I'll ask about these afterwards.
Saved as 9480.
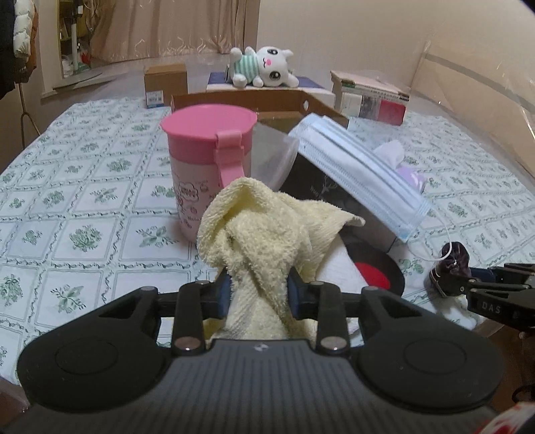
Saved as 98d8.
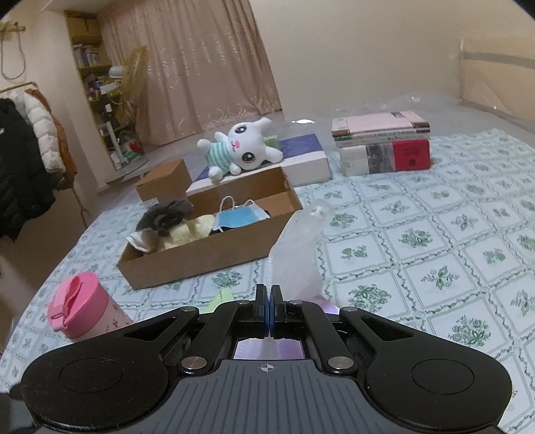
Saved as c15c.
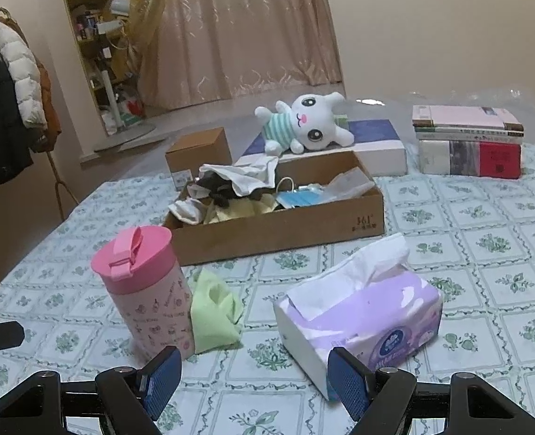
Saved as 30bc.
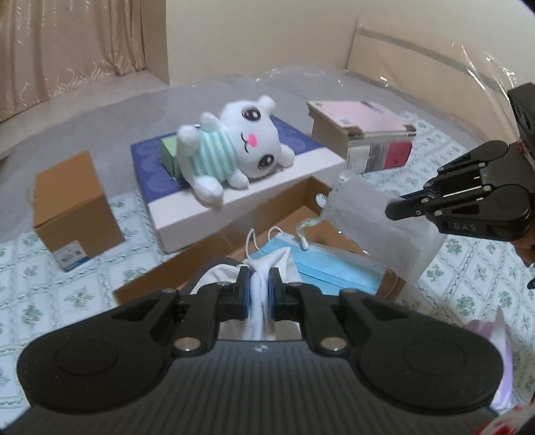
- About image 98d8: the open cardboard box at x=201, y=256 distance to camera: 38.4 centimetres
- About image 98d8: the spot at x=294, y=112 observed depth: 129.1 centimetres
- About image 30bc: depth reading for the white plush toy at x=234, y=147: 33.5 centimetres
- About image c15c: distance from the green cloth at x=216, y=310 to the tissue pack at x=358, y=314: 16.2 centimetres
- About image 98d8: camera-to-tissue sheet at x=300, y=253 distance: 14.9 centimetres
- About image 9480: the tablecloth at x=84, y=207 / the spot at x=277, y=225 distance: 30.7 centimetres
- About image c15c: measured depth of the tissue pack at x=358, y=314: 27.9 centimetres
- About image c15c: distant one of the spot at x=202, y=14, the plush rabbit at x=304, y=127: the spot at x=202, y=14
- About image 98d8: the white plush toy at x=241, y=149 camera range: 55.3 centimetres
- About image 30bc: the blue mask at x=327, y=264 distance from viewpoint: 30.9 centimetres
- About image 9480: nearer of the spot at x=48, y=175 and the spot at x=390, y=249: the spot at x=390, y=249
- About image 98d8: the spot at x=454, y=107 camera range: 95.3 centimetres
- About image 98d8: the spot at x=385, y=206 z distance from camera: 41.2 centimetres
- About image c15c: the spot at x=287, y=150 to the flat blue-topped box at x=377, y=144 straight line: 18.9 centimetres
